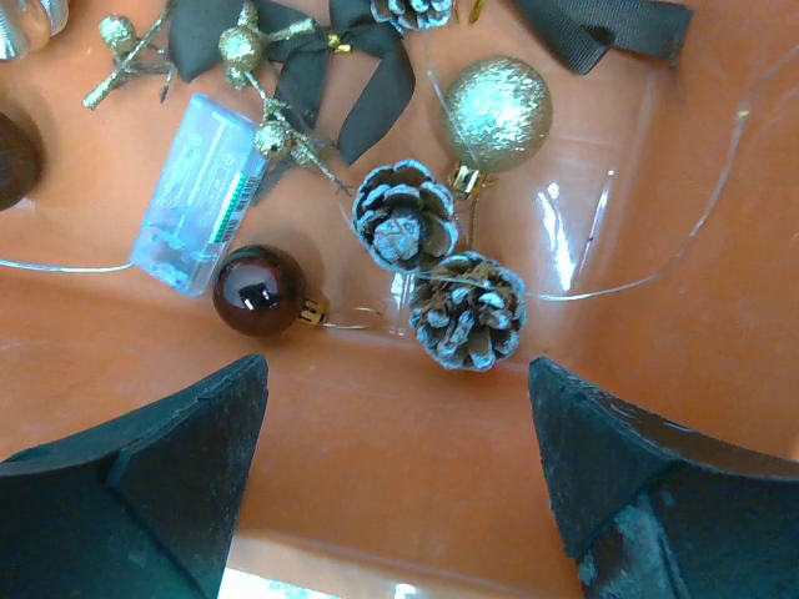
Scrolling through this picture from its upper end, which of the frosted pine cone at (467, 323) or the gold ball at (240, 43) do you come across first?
the gold ball
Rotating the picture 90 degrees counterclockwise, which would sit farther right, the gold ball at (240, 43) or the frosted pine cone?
the frosted pine cone
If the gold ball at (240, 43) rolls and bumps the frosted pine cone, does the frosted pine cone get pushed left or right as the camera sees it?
right
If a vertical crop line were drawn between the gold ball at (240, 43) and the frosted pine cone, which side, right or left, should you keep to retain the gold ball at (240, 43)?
left
